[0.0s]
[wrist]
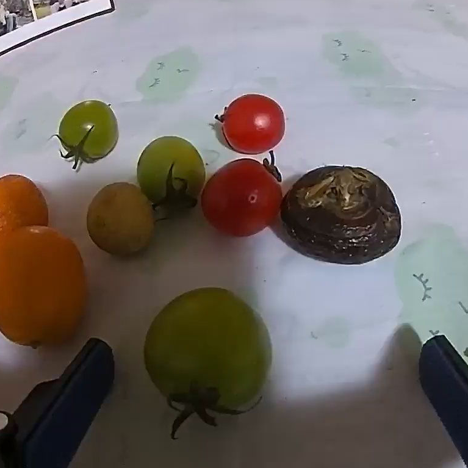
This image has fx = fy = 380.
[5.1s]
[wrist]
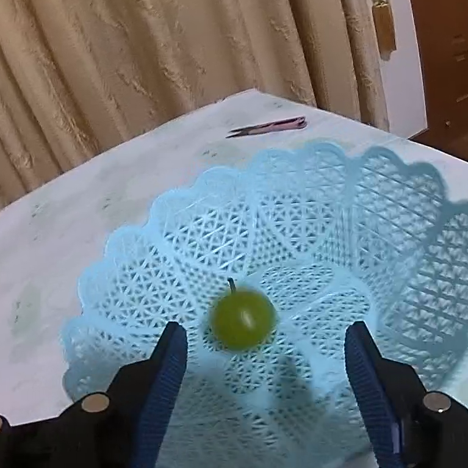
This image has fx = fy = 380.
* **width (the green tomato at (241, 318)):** 34 millimetres
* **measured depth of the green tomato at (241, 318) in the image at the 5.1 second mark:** 181 millimetres
